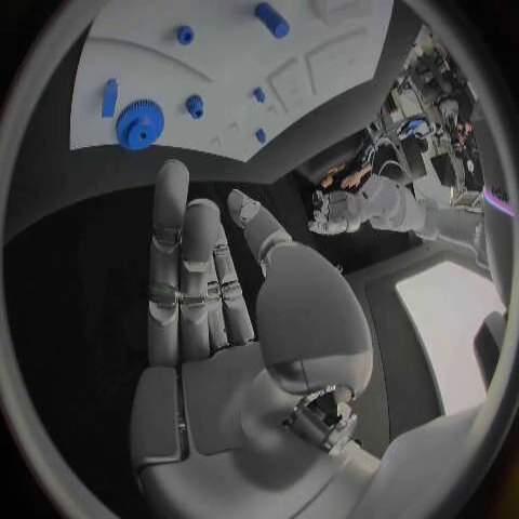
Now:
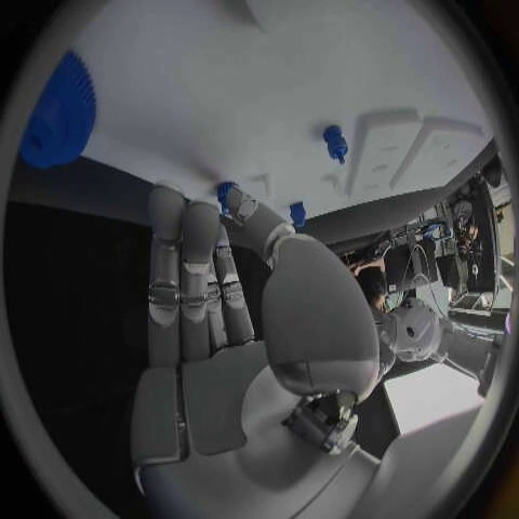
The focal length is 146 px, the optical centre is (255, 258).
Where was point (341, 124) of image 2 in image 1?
[259, 87]
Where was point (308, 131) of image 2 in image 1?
[246, 97]
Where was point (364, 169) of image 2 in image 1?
[285, 97]
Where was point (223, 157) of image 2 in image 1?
[213, 123]
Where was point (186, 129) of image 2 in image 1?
[198, 118]
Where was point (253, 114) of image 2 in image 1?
[222, 103]
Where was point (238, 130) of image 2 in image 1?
[218, 111]
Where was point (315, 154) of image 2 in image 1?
[254, 103]
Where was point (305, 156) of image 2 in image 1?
[250, 106]
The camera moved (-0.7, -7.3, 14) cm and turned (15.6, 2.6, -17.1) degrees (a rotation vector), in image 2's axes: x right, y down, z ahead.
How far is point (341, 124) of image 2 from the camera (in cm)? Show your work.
In image 1: (259, 87)
Lens distortion: too large to triangulate
Depth ≈ 7.5 cm
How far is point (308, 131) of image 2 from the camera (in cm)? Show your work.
In image 1: (246, 97)
Lens distortion: too large to triangulate
Depth ≈ 8.2 cm
